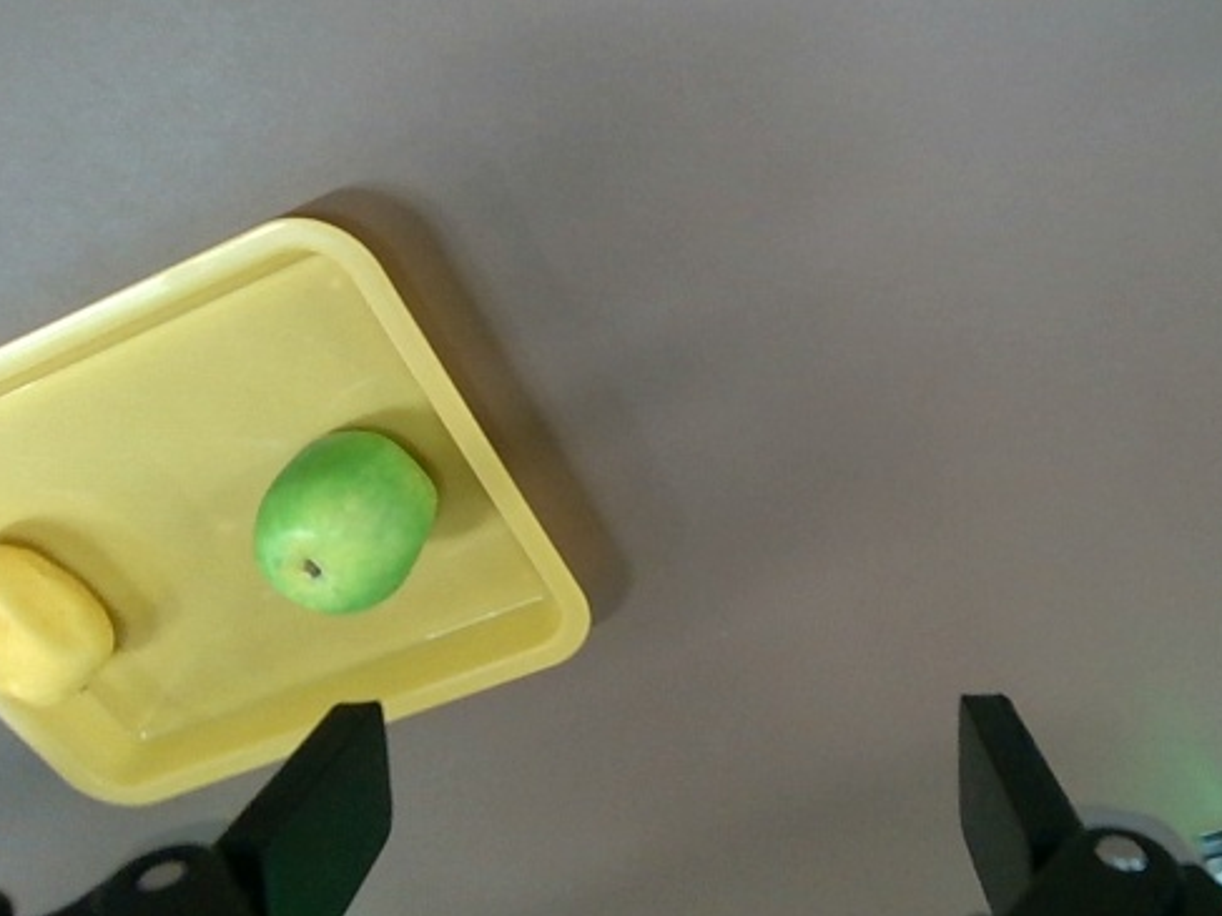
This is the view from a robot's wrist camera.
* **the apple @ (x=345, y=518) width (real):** 7 cm
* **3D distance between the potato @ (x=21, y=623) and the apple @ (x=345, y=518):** 20 cm
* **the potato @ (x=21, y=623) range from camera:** 48 cm
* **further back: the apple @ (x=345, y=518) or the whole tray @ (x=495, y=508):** the whole tray
